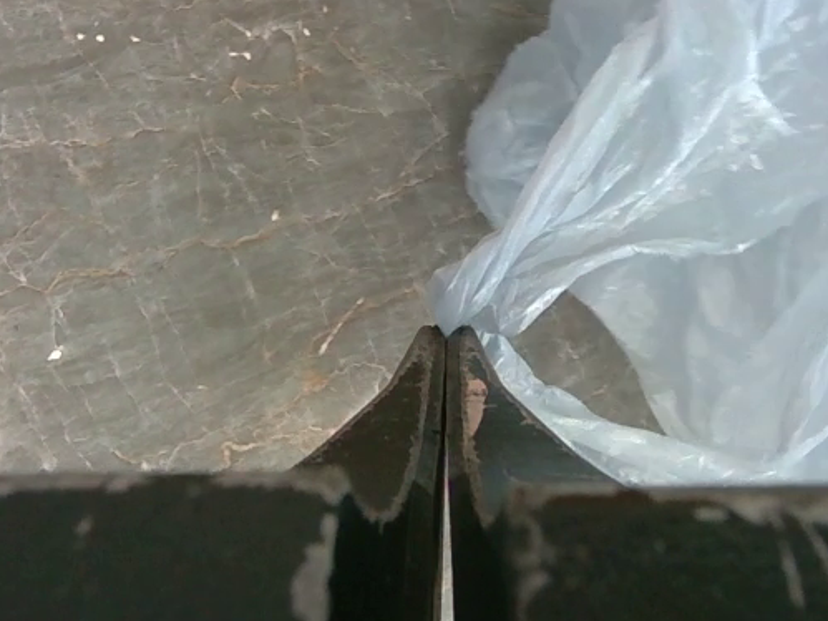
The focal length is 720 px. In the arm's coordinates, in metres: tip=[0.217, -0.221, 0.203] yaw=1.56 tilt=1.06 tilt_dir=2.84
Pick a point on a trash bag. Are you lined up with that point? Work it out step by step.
Trash bag: at (808, 145)
Going straight down, the gripper lands at: (256, 340)
Gap right in the picture: about 0.134 m
Gap up in the picture: about 0.060 m
Picture right, in the arm's axes = (cos(yaw), sin(yaw)) = (cos(1.56), sin(1.56)) = (0.011, 1.000)
Picture up, in the arm's axes = (-sin(yaw), cos(yaw)) = (-1.000, 0.011)
Move = gap right * picture right + gap up * picture up = 0.134 * (0.011, 1.000) + 0.060 * (-1.000, 0.011) = (-0.059, 0.135) m
Goal = tip + move = (0.217, -0.221) + (-0.059, 0.135) = (0.158, -0.086) m
Distance to move = sqrt((-0.059)^2 + 0.135^2) = 0.147 m
Lined up (within 0.02 m)? 0.147 >= 0.02, so no
